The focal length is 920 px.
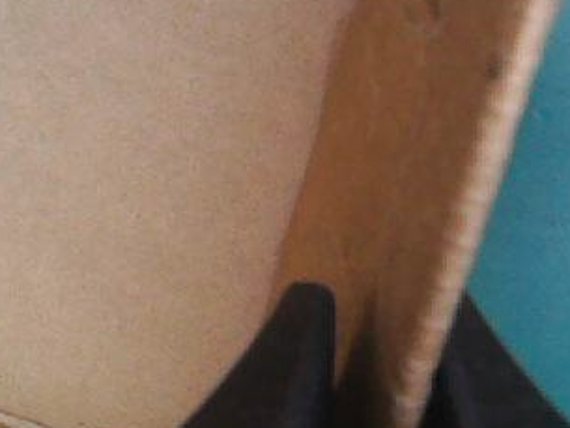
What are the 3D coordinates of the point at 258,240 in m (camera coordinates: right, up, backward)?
(-0.005, -0.005, -0.189)

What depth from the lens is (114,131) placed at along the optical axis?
188mm

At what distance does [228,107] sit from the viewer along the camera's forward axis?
0.594 ft

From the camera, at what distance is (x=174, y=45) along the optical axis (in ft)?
0.588

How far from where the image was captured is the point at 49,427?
21.5cm

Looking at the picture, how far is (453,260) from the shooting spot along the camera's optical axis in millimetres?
90

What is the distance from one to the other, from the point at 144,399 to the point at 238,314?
0.097ft

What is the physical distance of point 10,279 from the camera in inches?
8.07

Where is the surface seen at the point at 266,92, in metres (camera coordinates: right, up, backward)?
(-0.004, 0.023, -0.178)

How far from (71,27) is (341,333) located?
9.0cm

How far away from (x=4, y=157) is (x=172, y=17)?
1.87 inches

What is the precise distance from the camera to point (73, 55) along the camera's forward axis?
0.605 feet

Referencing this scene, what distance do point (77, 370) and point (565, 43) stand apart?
123 mm

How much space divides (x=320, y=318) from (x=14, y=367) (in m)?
0.123

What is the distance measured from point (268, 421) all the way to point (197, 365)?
0.117 m

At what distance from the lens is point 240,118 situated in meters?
0.181

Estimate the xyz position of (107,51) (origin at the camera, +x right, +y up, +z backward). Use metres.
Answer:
(-0.035, 0.032, -0.183)

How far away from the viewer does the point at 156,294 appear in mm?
199
